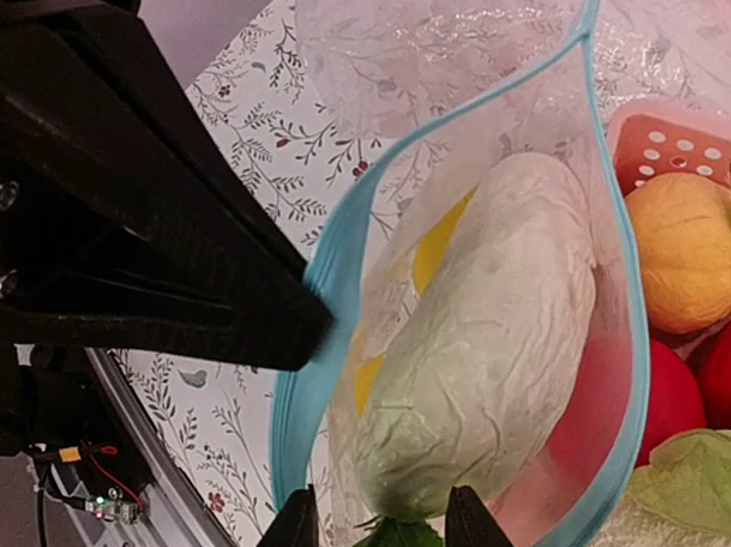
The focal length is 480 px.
Prompt: What distance separates point 503,20 from the camera?
[A] 0.563 meters [B] 0.323 meters [C] 0.186 meters [D] 0.980 meters
Response: B

Prompt: Work out how far point 257,7 is from the camera's viewpoint.
[A] 0.724 meters [B] 0.475 meters [C] 0.204 meters [D] 0.311 meters
Response: B

Prompt: Tell me how far into the scene point 486,372 sits, measured from the camera.
[A] 0.103 meters [B] 0.164 meters
Response: A

Prompt: What's the camera depth reading for point 529,367?
[A] 0.338 meters [B] 0.105 meters [C] 0.228 meters [D] 0.155 meters
Response: B

Prompt: depth from camera for point 662,207
[A] 0.632 meters [B] 0.180 meters [C] 0.416 meters [D] 0.274 meters
Response: B

